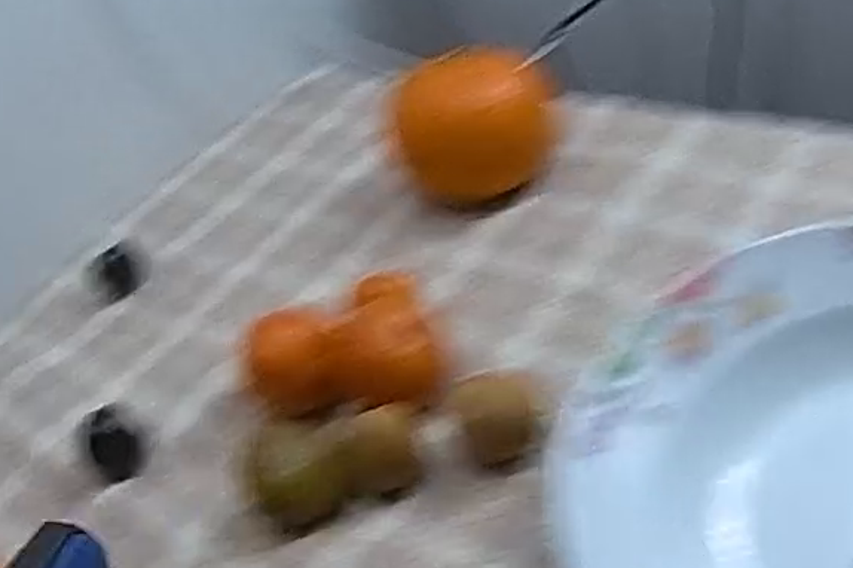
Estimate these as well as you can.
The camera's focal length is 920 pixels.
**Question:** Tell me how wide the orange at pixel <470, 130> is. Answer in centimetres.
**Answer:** I'd estimate 6.8 cm.

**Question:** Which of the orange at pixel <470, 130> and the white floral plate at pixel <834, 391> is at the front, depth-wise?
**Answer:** The white floral plate sits closer.

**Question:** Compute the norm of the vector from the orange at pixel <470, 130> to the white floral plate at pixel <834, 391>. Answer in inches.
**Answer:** It's about 7.0 in.

